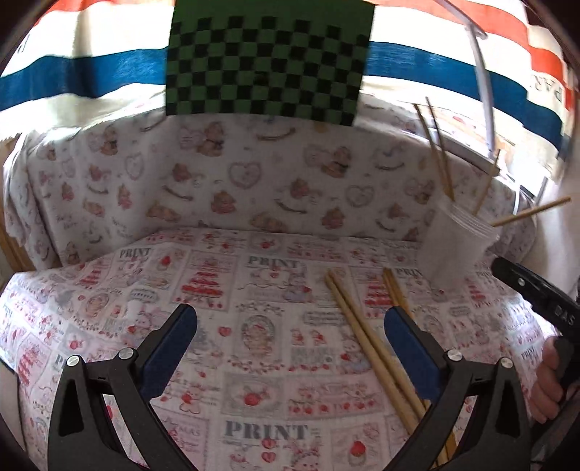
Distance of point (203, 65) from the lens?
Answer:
12.8 cm
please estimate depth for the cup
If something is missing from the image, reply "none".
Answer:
19.9 cm
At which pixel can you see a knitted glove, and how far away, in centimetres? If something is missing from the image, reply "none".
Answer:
none
